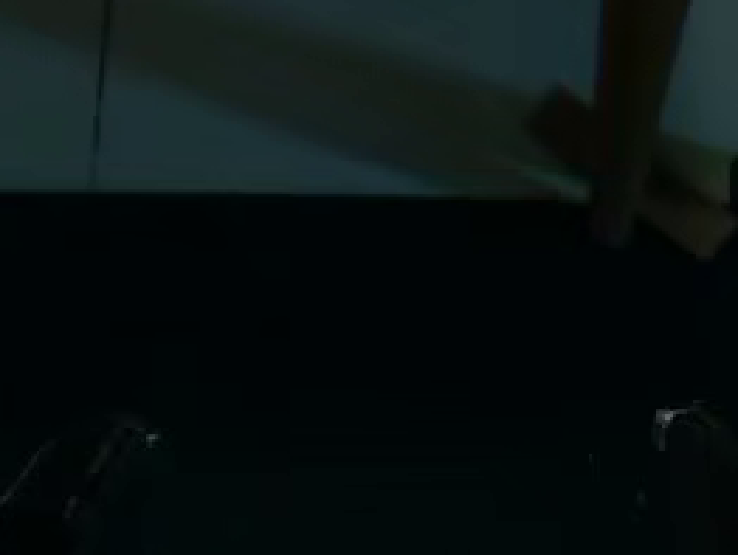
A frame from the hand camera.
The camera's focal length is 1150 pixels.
- Tell me which of the spot at [716, 443] and the spot at [725, 190] is more distant from the lens.
- the spot at [725, 190]
- Can you measure the spot at [119, 119] to the spot at [88, 60]?
- approx. 5.2 cm
- How far are the spot at [654, 190] and the spot at [63, 46] from each other?
- approx. 39.4 cm
